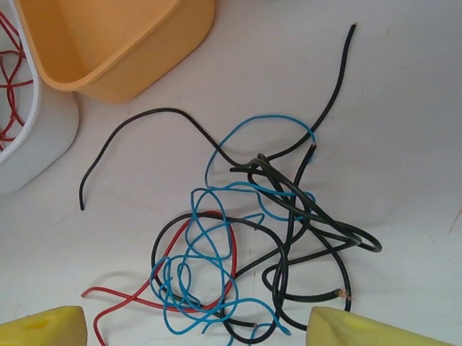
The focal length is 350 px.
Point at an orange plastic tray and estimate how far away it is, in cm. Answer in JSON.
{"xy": [103, 42], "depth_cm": 35.4}
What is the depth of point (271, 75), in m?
0.271
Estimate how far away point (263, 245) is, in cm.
25.3
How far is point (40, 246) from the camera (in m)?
0.356
